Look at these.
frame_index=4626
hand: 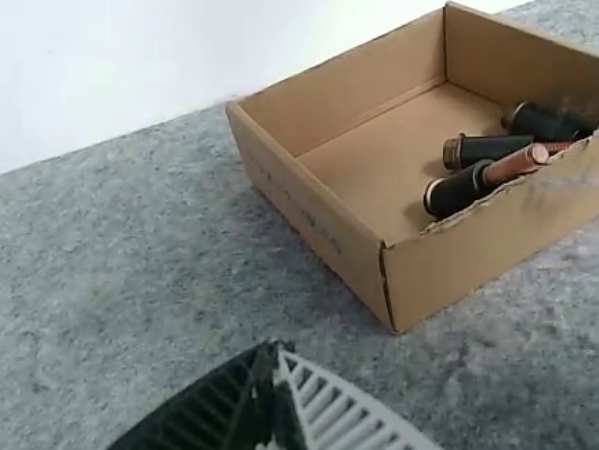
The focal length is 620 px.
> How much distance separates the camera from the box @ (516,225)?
It's roughly 9.9 in from the lens.
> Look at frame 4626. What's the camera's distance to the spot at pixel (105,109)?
Roughly 17.5 in from the viewpoint.
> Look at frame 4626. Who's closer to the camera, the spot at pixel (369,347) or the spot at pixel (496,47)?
That would be the spot at pixel (369,347).
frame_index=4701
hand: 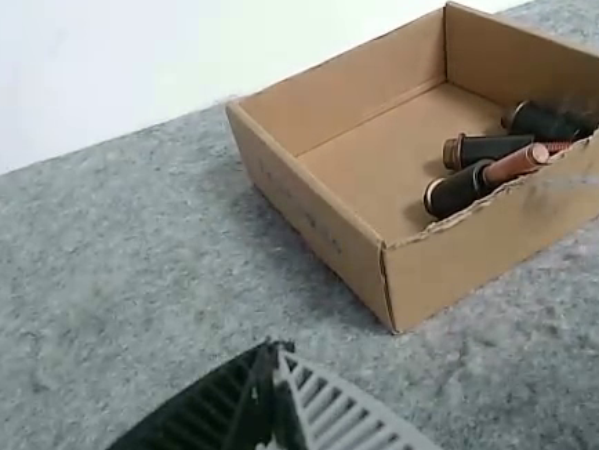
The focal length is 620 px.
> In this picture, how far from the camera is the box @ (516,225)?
Close to 9.9 in.
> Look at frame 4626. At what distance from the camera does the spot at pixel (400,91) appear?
That's 15.2 in.
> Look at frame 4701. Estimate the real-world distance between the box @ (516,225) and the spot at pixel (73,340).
About 8.2 in apart.
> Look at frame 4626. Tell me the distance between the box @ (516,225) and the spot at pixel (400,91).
~6.3 in
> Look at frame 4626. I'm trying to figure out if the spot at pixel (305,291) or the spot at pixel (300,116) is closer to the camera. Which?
Pretty sure it's the spot at pixel (305,291).
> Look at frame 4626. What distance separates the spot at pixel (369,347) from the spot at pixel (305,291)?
~1.8 in
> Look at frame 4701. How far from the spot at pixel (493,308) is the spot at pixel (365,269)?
Approximately 2.2 in.
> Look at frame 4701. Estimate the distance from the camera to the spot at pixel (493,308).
About 9.9 in from the camera.
